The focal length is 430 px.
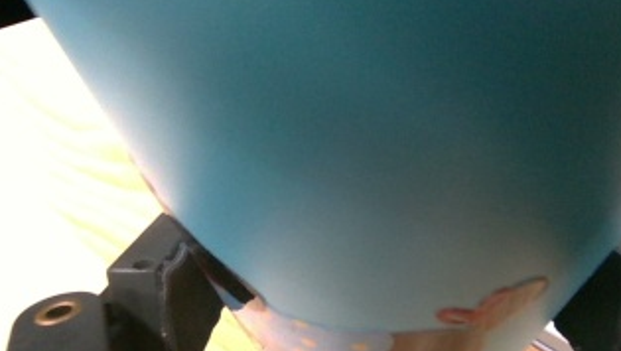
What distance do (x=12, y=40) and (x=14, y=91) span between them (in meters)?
0.10

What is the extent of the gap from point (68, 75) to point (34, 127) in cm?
6.8

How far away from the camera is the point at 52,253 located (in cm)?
22.8

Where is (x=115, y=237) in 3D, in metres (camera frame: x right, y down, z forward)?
(-0.103, 0.033, 0.234)

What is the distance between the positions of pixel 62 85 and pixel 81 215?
154 millimetres

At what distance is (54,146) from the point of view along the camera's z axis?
29.3 cm

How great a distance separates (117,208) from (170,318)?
7.83 inches

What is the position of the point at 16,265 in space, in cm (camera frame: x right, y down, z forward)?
(-14.7, 4.5, 22.4)

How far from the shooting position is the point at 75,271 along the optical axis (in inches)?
8.63

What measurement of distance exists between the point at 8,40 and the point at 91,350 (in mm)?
456

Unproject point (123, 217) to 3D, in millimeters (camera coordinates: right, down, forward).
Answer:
(-103, 23, 244)

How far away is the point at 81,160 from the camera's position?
28.1cm

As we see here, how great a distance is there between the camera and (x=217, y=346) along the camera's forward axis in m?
0.19

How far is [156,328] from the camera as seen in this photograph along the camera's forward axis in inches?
2.77

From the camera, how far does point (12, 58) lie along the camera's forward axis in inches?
15.13

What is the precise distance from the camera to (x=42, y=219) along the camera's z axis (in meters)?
0.25

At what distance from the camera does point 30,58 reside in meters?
0.38
